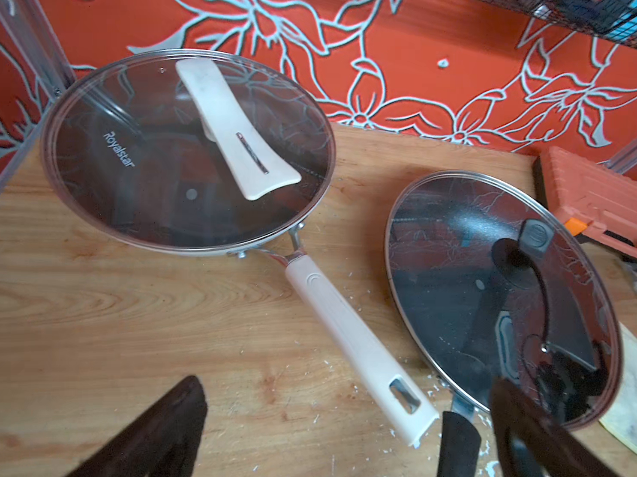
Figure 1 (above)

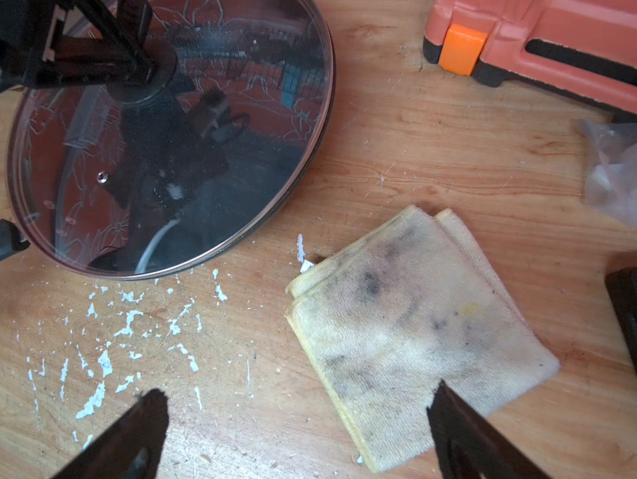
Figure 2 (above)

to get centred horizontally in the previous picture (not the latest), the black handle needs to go left.
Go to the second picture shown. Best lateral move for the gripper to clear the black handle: right.
